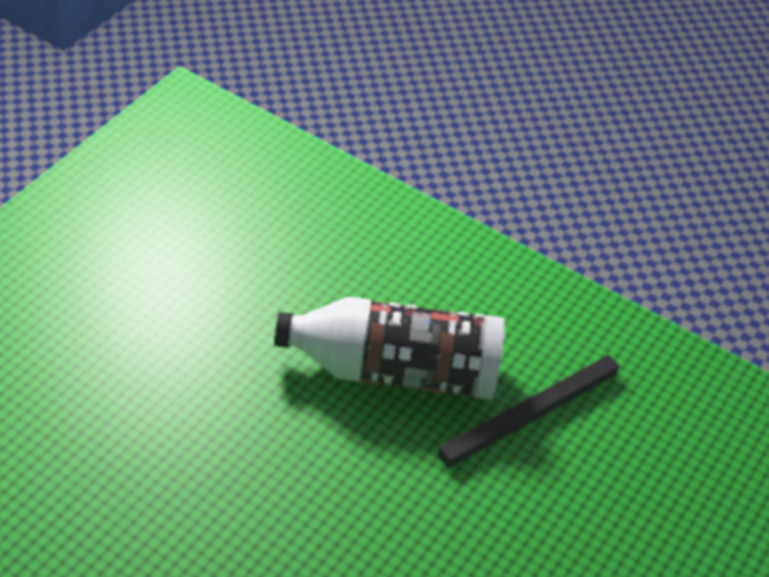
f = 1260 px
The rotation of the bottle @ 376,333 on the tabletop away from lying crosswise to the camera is 6°.
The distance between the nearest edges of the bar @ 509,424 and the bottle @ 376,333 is 14 mm.
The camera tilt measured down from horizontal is 48°.
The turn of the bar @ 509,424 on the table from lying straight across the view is 36°.
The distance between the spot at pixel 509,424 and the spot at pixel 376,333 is 132 mm.
